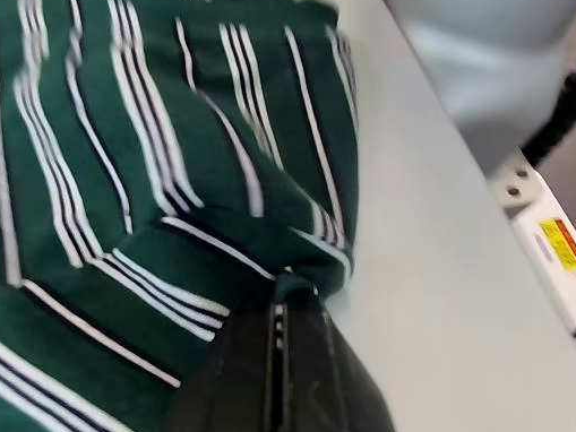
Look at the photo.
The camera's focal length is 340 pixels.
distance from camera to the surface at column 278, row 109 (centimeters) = 12.8
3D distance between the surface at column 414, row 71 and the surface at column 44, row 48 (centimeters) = 16.6
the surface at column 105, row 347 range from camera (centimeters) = 8.6
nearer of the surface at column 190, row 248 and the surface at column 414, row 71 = surface at column 190, row 248
